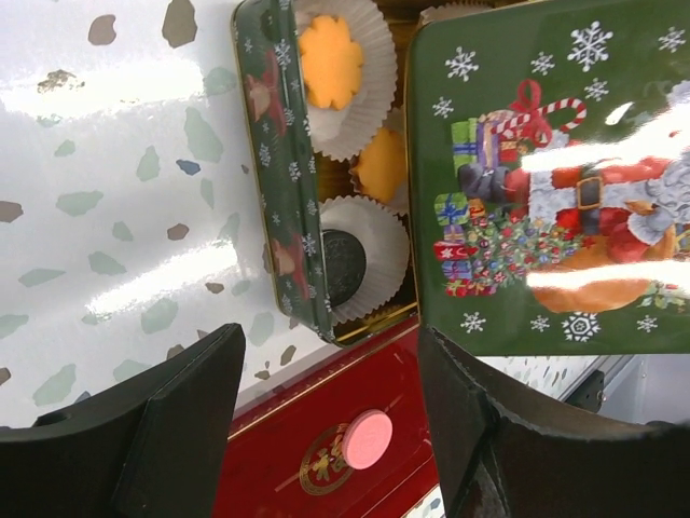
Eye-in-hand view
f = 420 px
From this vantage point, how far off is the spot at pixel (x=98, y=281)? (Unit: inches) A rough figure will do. 7 in, roughly.
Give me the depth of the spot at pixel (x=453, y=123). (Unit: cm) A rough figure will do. Approximately 20 cm.
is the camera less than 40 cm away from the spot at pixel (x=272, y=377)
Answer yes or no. yes
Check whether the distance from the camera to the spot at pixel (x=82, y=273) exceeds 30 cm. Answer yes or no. no
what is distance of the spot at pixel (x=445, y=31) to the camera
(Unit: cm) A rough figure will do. Around 19 cm.
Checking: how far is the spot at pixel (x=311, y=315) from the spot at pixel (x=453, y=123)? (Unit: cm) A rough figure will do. My estimate is 12 cm.
